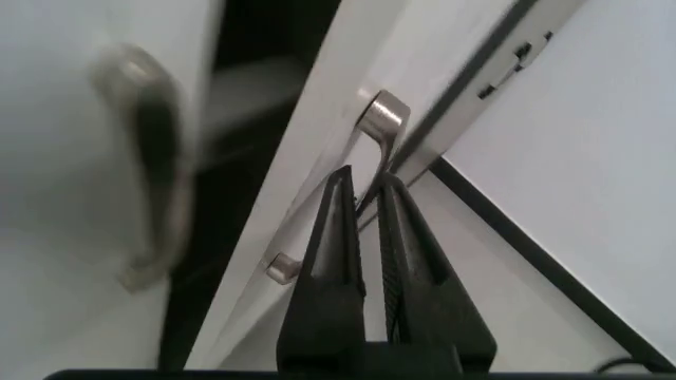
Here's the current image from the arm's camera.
<question>If you stretched a string from the surface at x=550, y=288 straight to the surface at x=641, y=130, how long would it be? (Unit: cm) Tell me briefly.</question>
<answer>Best guess: 55.6 centimeters.</answer>
<question>Between the surface at x=545, y=82 and the surface at x=581, y=325, what's closest to the camera? Tell me briefly.</question>
<answer>the surface at x=545, y=82</answer>
<question>What's the range from the camera to the surface at x=550, y=288? (Unit: cm) Tell me briefly.</question>
<answer>About 109.8 centimeters from the camera.</answer>
<question>The surface at x=641, y=130 and the surface at x=522, y=166: which one is nearer to the camera? Answer in a sentence.</question>
<answer>The surface at x=641, y=130 is the nearer one.</answer>
<question>Find the distance between the surface at x=651, y=89 and the camera. (Unit: cm) Tell me briefly.</question>
<answer>72.8 centimeters.</answer>
<question>Estimate how far from the lens the surface at x=556, y=303 is. (Unit: cm) Answer in a sentence.</question>
<answer>The surface at x=556, y=303 sits about 107.1 centimeters away.</answer>
<question>Give an estimate of the distance between the surface at x=556, y=303 and the surface at x=545, y=82. (Unit: cm) Tell me briefly.</question>
<answer>68.6 centimeters</answer>
